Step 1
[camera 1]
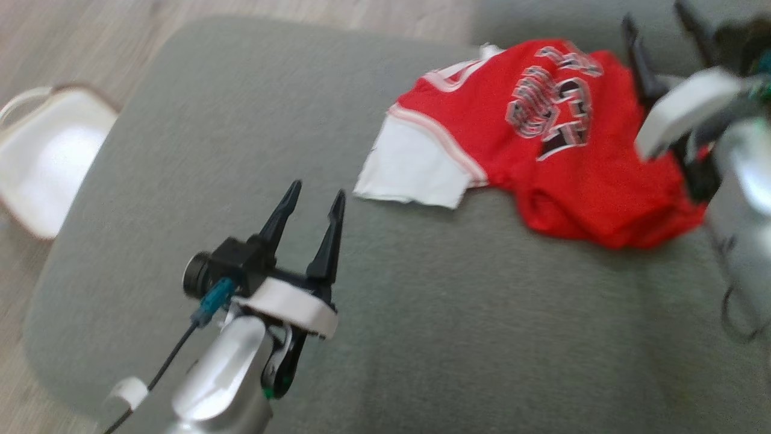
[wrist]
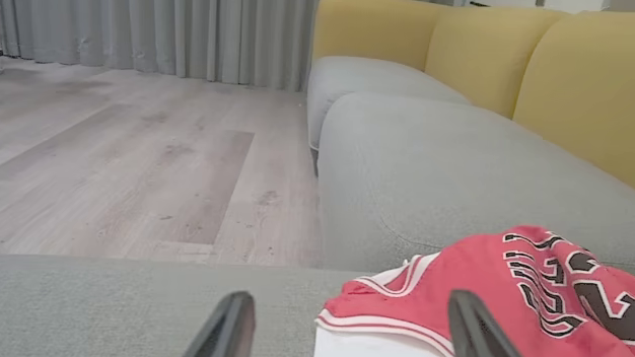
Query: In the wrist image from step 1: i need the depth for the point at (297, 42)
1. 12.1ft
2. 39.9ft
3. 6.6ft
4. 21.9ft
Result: 1
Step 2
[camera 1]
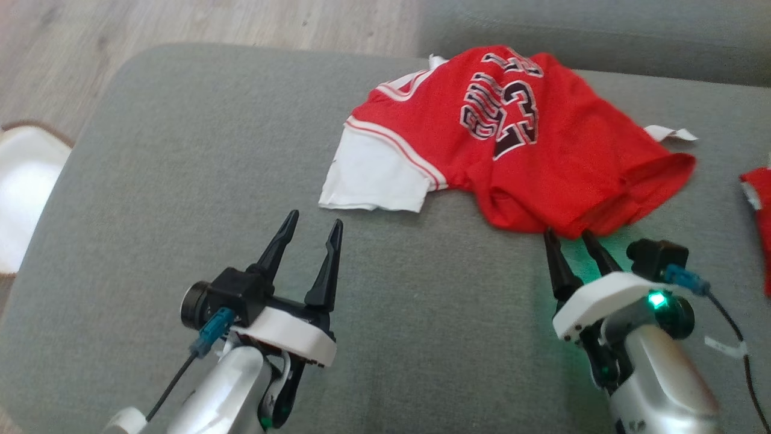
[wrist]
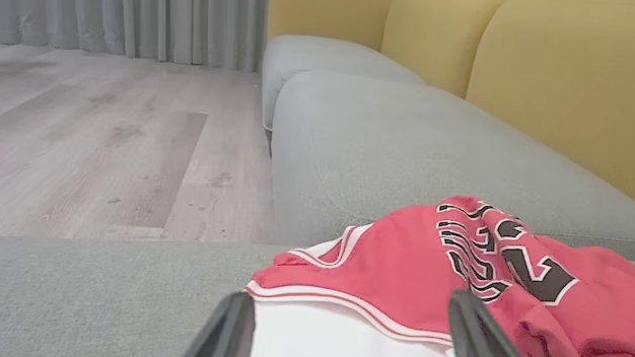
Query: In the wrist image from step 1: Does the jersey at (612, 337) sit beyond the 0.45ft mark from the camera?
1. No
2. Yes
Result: 2
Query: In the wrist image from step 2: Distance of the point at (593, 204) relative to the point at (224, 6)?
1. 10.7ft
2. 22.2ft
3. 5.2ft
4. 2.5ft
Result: 1
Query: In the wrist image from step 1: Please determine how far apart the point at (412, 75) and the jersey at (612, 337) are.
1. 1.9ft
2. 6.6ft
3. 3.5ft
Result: 2
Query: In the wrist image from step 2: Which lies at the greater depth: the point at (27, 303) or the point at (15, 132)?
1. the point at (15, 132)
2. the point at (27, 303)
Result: 1
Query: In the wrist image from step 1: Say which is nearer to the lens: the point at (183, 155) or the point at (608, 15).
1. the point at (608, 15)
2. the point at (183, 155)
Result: 1
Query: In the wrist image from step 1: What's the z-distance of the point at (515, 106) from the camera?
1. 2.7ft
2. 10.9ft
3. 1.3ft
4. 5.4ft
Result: 4
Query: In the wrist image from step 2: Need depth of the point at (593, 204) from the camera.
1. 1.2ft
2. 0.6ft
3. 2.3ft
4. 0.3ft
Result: 3
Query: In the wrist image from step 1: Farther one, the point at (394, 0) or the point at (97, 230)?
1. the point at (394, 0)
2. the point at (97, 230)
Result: 1
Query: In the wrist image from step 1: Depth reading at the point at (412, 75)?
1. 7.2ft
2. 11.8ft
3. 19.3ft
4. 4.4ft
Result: 1
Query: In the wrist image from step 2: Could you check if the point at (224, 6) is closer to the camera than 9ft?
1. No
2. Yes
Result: 1
